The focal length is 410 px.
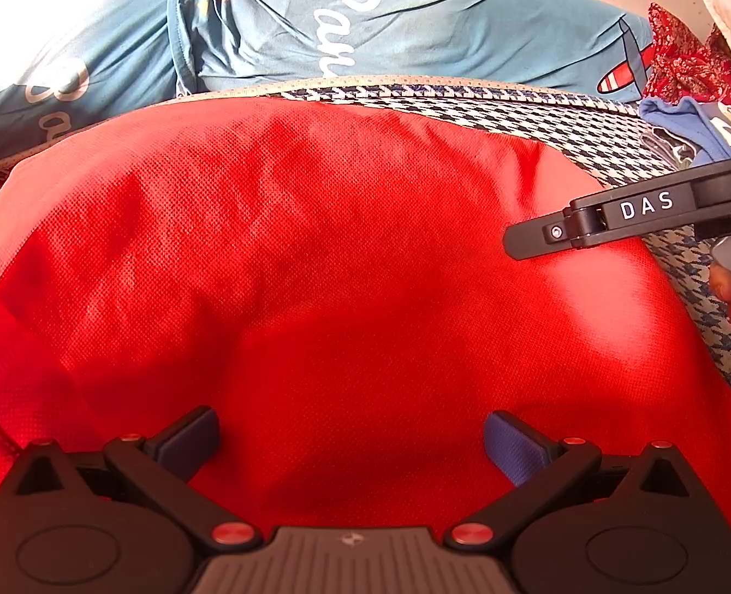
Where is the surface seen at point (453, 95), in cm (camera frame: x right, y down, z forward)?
(9.9, -22.6, 40.9)

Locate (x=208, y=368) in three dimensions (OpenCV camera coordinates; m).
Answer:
(-0.068, 0.030, 0.166)

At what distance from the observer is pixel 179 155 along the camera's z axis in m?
0.174

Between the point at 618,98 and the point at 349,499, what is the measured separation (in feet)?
2.134

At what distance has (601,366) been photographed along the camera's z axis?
0.547ft

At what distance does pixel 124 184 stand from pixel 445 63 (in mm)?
391

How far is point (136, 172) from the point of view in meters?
0.163

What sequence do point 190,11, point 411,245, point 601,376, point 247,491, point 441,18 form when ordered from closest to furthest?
point 247,491 < point 601,376 < point 411,245 < point 190,11 < point 441,18

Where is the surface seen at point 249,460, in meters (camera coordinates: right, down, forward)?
(-0.043, 0.061, 0.140)

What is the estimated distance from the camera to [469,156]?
0.240m

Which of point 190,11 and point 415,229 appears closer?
point 415,229

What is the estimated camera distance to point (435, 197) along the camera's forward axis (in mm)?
224

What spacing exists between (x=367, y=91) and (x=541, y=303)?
0.970ft

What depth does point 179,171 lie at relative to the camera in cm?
17.3

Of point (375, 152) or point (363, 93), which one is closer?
point (375, 152)

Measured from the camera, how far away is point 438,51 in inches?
15.85

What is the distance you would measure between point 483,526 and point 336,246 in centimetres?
15.7

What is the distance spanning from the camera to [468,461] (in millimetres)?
147

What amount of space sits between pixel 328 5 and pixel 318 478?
43.2 cm

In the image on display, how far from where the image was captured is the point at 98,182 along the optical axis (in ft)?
0.497

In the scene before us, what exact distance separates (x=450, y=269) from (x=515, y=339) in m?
0.050

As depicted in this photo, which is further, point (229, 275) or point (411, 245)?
point (411, 245)

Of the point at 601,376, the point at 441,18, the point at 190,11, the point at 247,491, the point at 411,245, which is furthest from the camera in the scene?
the point at 441,18
